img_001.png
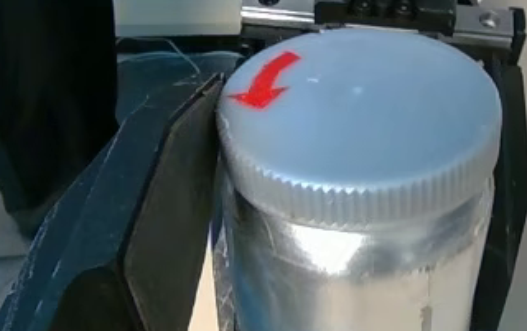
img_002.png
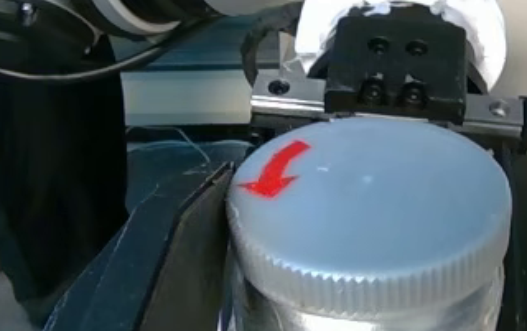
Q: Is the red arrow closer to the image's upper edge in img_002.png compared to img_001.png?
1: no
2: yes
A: 1
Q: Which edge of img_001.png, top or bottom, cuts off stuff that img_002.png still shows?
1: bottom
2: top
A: 2
